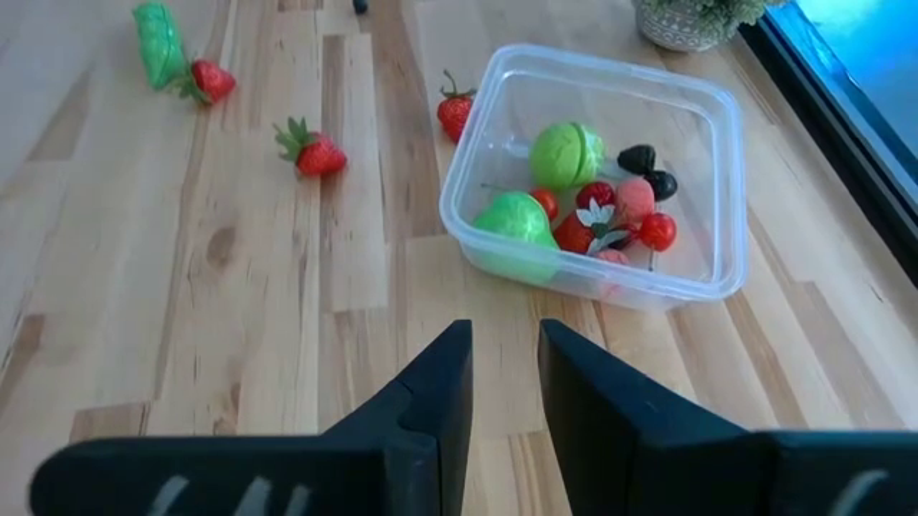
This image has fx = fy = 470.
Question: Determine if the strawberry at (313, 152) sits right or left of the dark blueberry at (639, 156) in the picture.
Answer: left

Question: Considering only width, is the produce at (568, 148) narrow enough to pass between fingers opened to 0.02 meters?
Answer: no

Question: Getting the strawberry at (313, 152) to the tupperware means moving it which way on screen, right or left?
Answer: right

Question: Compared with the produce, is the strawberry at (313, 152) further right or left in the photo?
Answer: left

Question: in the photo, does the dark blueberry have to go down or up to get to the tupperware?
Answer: down

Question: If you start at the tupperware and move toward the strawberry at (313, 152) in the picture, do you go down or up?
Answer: up

